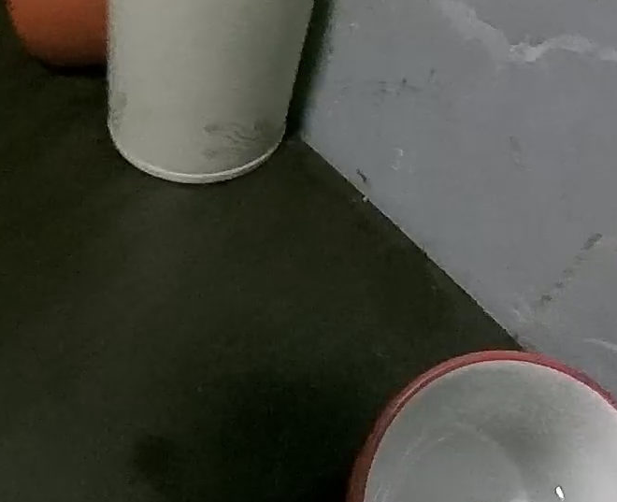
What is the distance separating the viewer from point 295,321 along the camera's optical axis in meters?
0.221

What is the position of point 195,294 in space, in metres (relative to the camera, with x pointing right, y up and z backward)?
(-0.036, -0.013, -0.221)

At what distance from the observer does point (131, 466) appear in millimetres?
184

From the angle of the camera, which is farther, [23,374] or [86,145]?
[86,145]

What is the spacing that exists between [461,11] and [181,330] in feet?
0.415

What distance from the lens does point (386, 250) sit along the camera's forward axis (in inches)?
9.65

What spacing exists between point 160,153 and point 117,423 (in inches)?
3.72

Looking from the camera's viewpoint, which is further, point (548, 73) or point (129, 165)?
point (129, 165)

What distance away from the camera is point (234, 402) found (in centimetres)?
20.1

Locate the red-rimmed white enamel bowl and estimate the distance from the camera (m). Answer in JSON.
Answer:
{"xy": [530, 464], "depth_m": 0.182}

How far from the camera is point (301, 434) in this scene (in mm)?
198

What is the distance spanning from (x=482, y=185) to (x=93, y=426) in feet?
0.458

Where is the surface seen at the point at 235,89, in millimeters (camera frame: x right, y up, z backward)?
(-24, 52, -221)

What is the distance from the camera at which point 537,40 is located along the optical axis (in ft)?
0.583

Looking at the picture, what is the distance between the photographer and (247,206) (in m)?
0.246

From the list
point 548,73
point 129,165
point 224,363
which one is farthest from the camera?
point 129,165

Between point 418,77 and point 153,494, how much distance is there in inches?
5.85

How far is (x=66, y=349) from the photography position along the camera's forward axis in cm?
20.2
